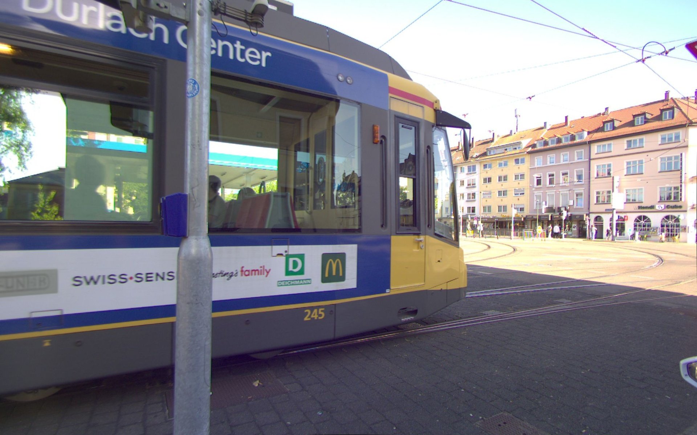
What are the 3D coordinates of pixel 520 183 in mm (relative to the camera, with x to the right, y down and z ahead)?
(30640, -6310, 64571)

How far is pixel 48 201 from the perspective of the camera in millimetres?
2471

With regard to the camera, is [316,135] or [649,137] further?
[649,137]

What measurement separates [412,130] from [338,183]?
1.54m

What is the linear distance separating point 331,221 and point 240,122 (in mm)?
2581

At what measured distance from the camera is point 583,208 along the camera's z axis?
55.4m

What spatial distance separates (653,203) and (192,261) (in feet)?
201

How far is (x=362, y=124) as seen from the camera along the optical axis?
12.1ft

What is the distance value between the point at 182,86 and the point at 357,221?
2.33 meters

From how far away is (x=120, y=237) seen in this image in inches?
98.3

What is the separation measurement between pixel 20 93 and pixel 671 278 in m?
13.4

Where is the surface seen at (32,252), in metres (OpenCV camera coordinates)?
(-2.03, 0.20, 2.28)

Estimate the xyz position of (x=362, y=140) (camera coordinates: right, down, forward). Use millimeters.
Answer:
(113, -792, 3675)

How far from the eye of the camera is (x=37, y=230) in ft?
7.59

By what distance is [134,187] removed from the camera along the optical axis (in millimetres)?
2573

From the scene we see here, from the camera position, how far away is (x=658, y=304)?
6.20 m

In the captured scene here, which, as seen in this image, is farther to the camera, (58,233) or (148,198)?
(58,233)

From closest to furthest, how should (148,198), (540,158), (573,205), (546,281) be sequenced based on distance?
(148,198) < (546,281) < (573,205) < (540,158)

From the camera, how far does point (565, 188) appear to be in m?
57.7

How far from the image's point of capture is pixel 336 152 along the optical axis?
11.4 ft

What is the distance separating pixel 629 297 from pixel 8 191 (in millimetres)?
8875

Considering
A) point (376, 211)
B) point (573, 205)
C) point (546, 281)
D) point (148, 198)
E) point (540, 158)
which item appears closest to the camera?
point (148, 198)
